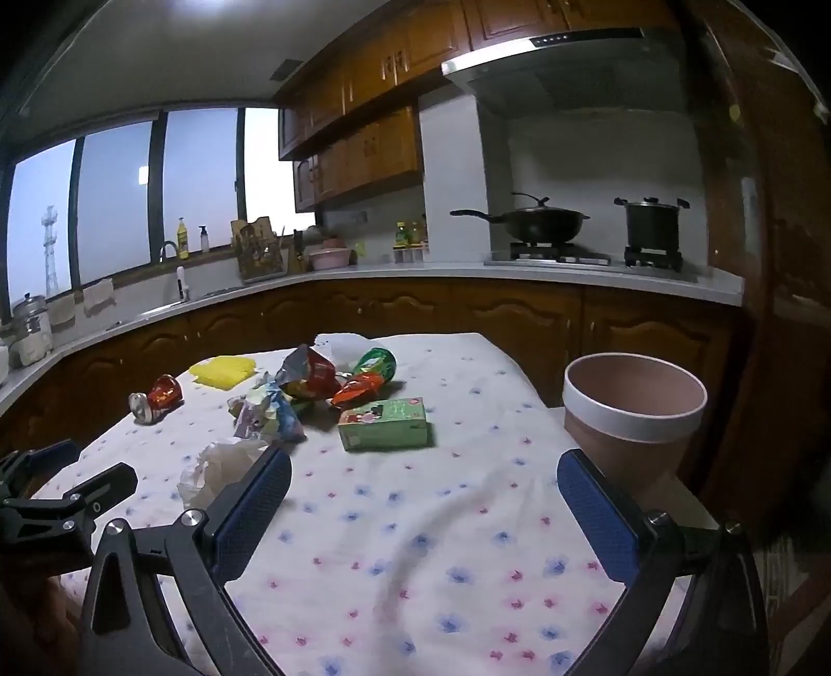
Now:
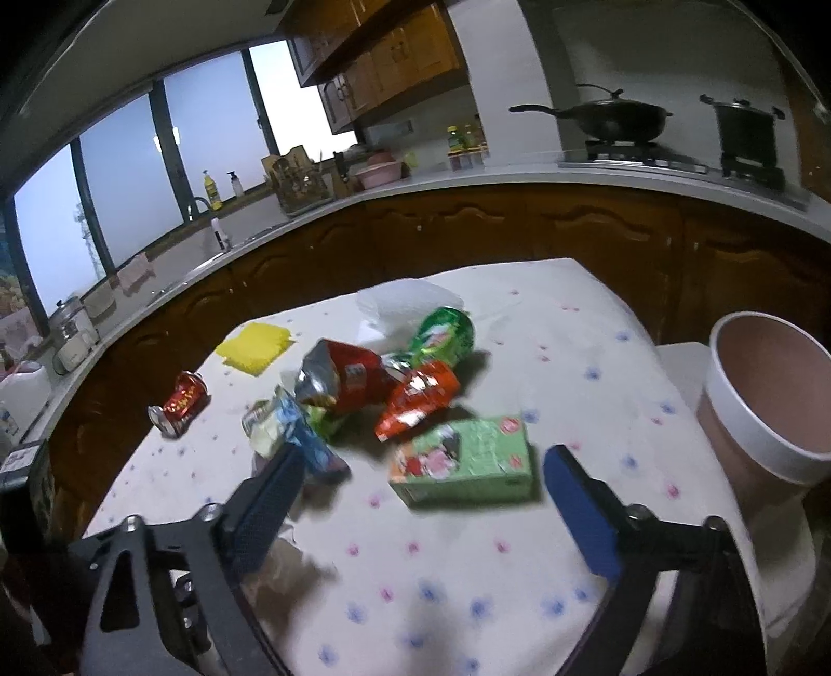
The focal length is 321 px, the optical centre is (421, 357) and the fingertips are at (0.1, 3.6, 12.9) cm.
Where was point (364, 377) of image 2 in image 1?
[324, 373]
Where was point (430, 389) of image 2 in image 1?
[365, 383]
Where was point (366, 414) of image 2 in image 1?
[319, 407]
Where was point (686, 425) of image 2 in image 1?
[540, 413]
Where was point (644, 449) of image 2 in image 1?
[507, 423]
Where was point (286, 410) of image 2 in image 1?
[272, 384]
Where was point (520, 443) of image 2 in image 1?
[420, 408]
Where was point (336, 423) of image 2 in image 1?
[301, 405]
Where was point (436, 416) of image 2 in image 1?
[368, 398]
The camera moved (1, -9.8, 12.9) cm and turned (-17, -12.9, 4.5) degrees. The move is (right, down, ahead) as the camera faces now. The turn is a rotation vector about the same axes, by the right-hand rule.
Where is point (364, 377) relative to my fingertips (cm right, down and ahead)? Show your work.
Same point in image 1: (324, 373)
Lens distortion: small
Without the rotation = (324, 373) rotated by (17, 12.9, -4.5) degrees = (396, 282)
Shift in y = 282 - 377 = -95 px
Pixels from centre = 282 - 357 = -75 px
Depth = (focal length · move down - pixels from centre · move ahead) / shift = (321 · (-9.8) - (-75) · 12.9) / (-95) = (-3145.8 - (-967.5)) / (-95) = -2178.3 / (-95) = 22.9 cm
Right of the camera ≈ -4.2 cm
Down from the camera ≈ 1.5 cm
Offset = (right, down, depth) - fingertips = (-4.2, 1.5, 22.9) - (0.1, 3.6, 12.9) = (-4.3, -2.1, 10.0) cm
Between the fingers? no
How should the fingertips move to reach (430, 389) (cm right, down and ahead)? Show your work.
Same point in image 1: (365, 383)
Lens distortion: small
Without the rotation = (365, 383) rotated by (17, 12.9, -4.5) degrees = (436, 288)
Shift in y = 288 - 389 = -101 px
Pixels from centre = 288 - 357 = -69 px
Depth = (focal length · move down - pixels from centre · move ahead) / shift = (321 · (-9.8) - (-69) · 12.9) / (-101) = (-3145.8 - (-890.1)) / (-101) = -2255.7 / (-101) = 22.3 cm
Right of the camera = (x - centre x) · depth / focal length = (430 - 421) · 22.3 / 321 = 0.6 cm
Down from the camera = (y - centre y) · depth / focal length = (389 - 357) · 22.3 / 321 = 2.2 cm
Offset = (right, down, depth) - fingertips = (0.6, 2.2, 22.3) - (0.1, 3.6, 12.9) = (0.5, -1.4, 9.4) cm
Between the fingers? no
